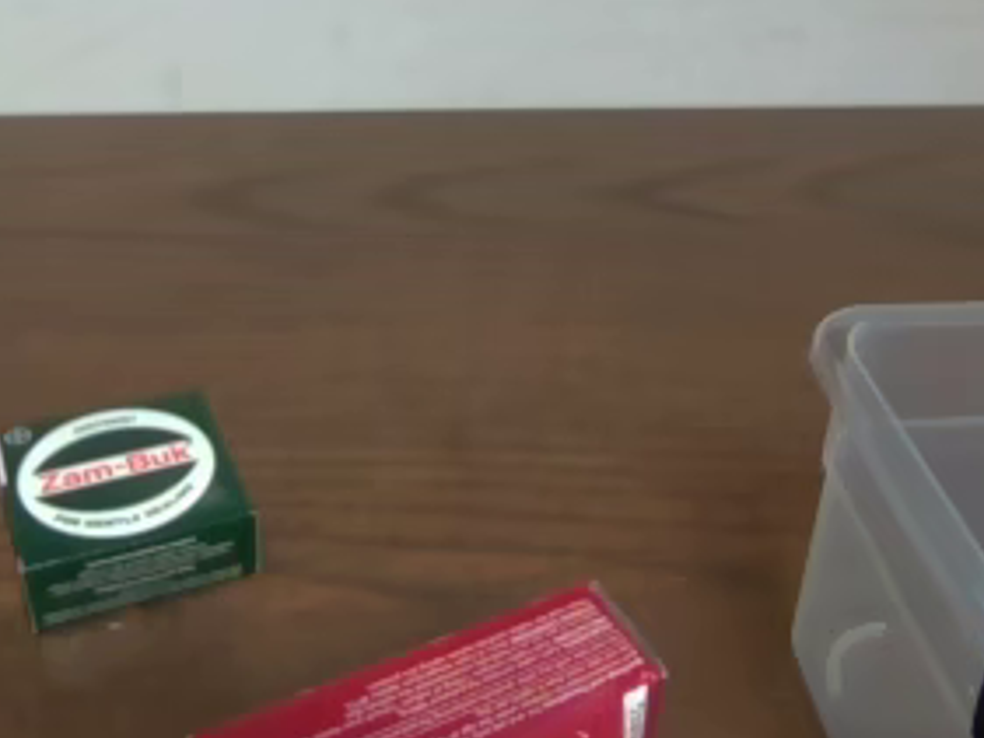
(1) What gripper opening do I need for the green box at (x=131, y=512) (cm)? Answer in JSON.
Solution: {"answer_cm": 6.2}
